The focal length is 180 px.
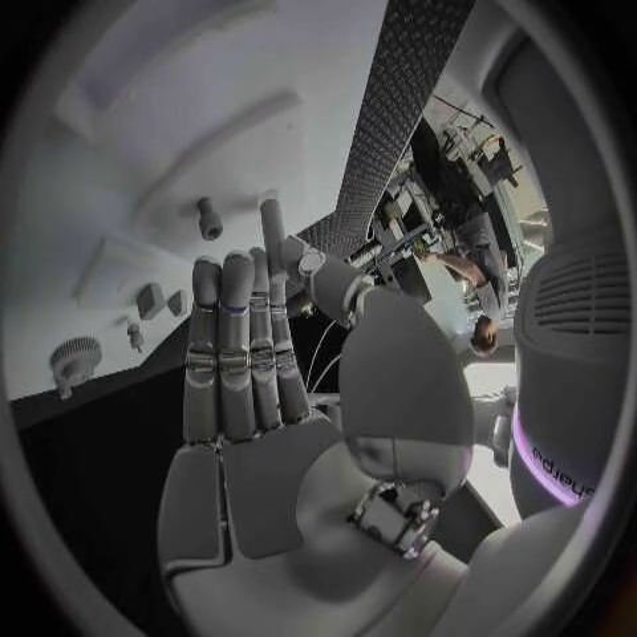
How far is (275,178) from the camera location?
11.5 centimetres

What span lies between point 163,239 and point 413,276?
136.7cm

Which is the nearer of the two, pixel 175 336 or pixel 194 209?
pixel 194 209

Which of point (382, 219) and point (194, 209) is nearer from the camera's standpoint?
point (194, 209)

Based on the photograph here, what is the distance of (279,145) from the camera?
90mm

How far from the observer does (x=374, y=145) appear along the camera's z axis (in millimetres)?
145

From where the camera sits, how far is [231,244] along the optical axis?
15.2 centimetres

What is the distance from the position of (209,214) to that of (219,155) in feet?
0.090

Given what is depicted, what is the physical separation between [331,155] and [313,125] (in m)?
0.041

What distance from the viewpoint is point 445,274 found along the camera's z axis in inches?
101.32

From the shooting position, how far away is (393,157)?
0.182 metres

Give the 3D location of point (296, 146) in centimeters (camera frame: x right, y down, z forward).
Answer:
(-1.2, -9.3, 9.9)

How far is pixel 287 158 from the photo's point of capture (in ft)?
0.343

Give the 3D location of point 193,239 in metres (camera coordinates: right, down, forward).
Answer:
(-0.091, -0.047, 0.110)

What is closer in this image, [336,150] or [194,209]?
[194,209]

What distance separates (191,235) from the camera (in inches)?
4.17

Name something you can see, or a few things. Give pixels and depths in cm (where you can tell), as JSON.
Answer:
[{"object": "peg", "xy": [209, 216], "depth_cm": 8.5}, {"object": "gear", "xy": [74, 356]}, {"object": "board", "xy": [159, 120]}]

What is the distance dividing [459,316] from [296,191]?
3.778 m
